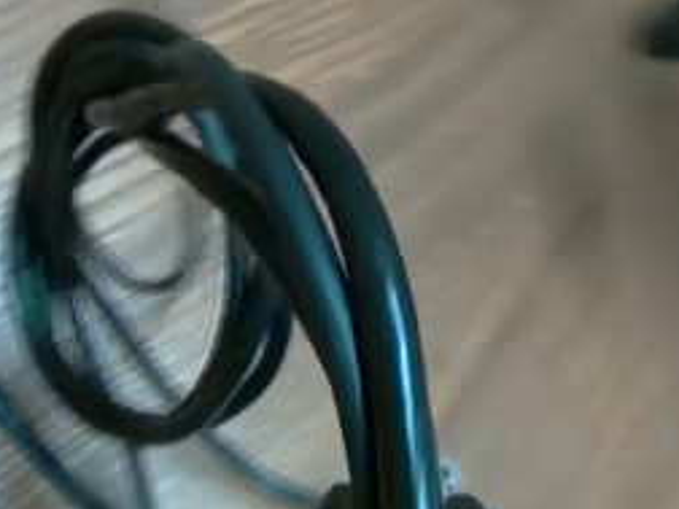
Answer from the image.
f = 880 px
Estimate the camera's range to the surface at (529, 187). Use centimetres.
39.4 centimetres or so.
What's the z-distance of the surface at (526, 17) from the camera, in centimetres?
Close to 43.3 centimetres.
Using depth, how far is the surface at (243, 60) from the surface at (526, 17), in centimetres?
They're about 15.8 centimetres apart.
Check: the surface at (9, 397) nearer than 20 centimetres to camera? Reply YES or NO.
NO
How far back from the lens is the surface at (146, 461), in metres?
That's 0.290 metres.
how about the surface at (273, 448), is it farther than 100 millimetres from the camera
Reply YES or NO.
YES
